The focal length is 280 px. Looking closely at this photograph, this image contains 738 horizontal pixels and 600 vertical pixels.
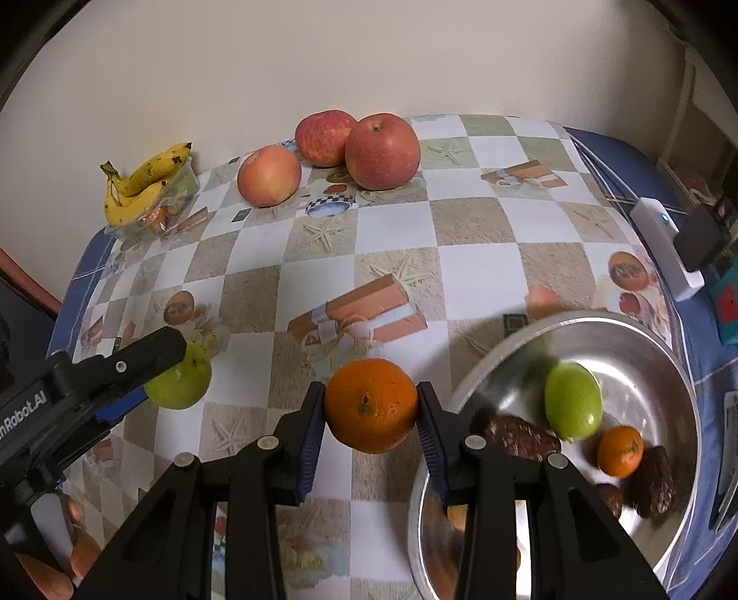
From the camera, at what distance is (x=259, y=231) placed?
0.271 metres

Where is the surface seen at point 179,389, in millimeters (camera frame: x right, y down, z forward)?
(-91, 35, 112)

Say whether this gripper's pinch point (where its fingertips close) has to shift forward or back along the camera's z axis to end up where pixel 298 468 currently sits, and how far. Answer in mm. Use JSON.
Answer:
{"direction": "back", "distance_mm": 58}

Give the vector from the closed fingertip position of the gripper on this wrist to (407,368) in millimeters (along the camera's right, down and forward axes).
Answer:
(25, -2, 58)

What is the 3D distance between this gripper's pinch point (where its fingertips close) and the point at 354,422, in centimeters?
3.1

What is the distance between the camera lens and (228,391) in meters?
0.206

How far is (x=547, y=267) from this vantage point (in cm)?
18.8

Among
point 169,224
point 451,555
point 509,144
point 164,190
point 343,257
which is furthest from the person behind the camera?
point 169,224

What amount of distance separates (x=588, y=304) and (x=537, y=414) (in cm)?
9.6

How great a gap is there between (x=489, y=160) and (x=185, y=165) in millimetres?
424

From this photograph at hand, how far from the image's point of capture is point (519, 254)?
196 mm

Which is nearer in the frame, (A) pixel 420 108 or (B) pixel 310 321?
(B) pixel 310 321

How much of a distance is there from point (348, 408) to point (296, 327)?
0.126m

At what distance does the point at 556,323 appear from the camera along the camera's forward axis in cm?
14.6

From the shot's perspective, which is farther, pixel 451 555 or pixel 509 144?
pixel 509 144

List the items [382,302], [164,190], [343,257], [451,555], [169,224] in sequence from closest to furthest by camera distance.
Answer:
[451,555], [382,302], [343,257], [164,190], [169,224]

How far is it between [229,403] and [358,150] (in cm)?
24.7

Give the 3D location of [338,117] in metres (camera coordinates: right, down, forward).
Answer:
(-0.033, -0.223, 0.259)

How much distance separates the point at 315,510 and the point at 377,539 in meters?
0.046

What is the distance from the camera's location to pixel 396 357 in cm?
19.1

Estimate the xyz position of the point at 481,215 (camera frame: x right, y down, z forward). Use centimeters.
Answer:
(9.8, -8.7, 21.9)

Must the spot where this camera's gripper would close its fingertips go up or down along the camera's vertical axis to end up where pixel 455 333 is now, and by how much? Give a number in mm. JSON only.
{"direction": "up", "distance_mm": 26}

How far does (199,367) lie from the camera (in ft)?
0.392

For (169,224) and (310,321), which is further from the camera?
(169,224)

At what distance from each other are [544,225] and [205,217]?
1.287 ft

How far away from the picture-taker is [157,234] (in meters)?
0.338

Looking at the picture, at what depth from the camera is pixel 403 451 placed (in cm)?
16.6
